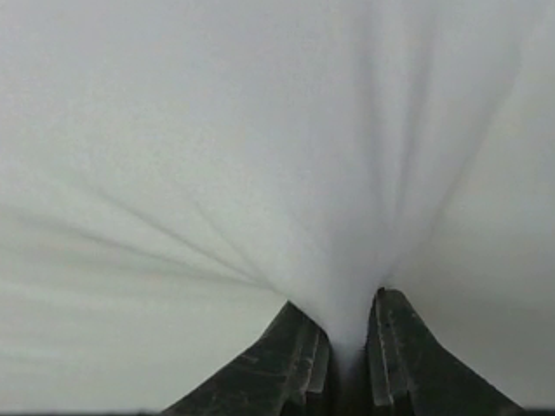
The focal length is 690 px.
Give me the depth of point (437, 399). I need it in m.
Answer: roughly 0.081 m
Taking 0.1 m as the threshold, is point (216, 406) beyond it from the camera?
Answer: no
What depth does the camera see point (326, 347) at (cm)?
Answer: roughly 10.5 cm
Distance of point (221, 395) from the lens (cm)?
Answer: roughly 8.6 cm
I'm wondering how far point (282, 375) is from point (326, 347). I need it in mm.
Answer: roughly 15 mm
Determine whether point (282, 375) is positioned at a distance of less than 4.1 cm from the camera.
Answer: no
